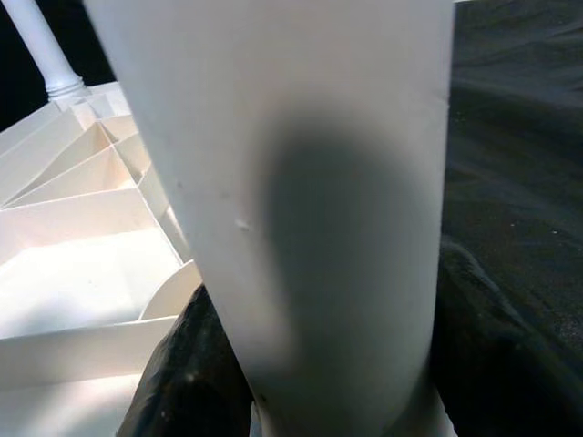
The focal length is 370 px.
What's the camera's distance to the surface at (259, 377)? About 6.3 cm from the camera.
In terms of distance to the camera, which is greater: the surface at (476, 265) or the surface at (103, 379)? The surface at (103, 379) lies farther out.
Of the surface at (388, 330) and the surface at (538, 213), which is a longer way from the camera? The surface at (538, 213), by depth.
Judging from the image, how far is the surface at (476, 265) from the surface at (388, 330)? 2.5 cm
From this vantage point, how far off is the surface at (315, 410)? That's 6.2 cm.
For the log: distance between the surface at (210, 180) and the surface at (315, 410)? 4.2 cm
